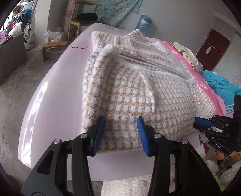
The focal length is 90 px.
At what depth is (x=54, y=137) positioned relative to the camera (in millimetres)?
87

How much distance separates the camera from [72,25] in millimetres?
879

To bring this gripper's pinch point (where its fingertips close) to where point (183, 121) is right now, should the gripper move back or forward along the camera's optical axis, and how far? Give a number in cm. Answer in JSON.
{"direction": "forward", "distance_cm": 2.2}

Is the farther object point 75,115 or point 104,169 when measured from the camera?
point 75,115

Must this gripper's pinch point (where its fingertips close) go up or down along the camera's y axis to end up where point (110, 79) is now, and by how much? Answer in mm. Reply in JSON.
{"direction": "up", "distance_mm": 62}

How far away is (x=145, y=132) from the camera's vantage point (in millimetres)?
85

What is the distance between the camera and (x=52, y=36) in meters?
0.804

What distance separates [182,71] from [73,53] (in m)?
0.367

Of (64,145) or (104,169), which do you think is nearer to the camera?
(64,145)

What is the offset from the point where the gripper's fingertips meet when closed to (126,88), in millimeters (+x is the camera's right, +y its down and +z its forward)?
(10, -48, 16)

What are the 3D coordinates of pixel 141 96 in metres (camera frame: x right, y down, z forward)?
(0.032, 0.000, 0.143)

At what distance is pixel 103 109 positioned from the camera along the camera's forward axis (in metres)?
0.118

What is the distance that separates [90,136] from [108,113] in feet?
0.154

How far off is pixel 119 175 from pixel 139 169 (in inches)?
1.27

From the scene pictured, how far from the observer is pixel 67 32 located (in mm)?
1069

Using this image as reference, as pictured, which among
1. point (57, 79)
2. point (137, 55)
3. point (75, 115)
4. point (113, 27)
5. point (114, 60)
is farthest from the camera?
point (113, 27)

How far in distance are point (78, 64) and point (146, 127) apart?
175 mm

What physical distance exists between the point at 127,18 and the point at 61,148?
198.6 cm

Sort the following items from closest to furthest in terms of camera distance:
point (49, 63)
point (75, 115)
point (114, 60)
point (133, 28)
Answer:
point (75, 115)
point (114, 60)
point (49, 63)
point (133, 28)

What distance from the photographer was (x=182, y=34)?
1548 millimetres

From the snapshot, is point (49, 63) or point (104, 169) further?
point (49, 63)

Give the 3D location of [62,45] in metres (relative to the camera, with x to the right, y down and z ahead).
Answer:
(-0.599, -0.529, 0.710)

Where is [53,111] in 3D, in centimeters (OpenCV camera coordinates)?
(-9.6, 2.1, 10.5)

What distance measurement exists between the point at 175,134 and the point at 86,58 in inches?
9.50

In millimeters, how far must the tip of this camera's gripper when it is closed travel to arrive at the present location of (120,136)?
26

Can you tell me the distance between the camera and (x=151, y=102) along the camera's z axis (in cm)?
14.1

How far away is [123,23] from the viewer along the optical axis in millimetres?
1396
